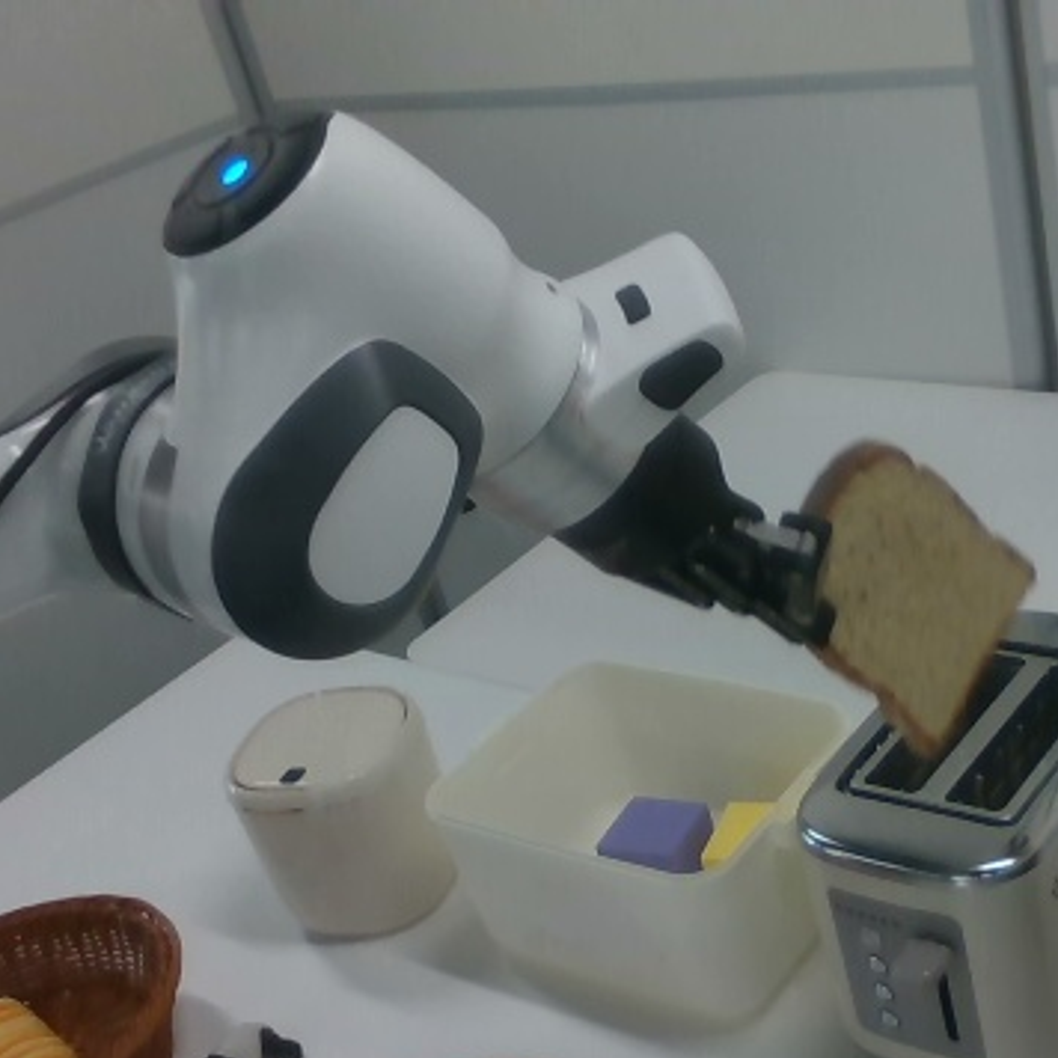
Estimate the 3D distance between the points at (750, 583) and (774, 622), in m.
0.056
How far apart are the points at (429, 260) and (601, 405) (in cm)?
9.2
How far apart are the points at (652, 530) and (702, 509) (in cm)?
2.4
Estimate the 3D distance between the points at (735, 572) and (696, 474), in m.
0.065
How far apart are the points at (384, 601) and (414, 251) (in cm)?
12.0
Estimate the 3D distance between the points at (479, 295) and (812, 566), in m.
0.198
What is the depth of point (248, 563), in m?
0.602
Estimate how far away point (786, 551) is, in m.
0.768
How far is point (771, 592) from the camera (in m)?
0.812
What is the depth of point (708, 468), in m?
0.746
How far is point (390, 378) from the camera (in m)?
0.610
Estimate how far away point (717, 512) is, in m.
0.750
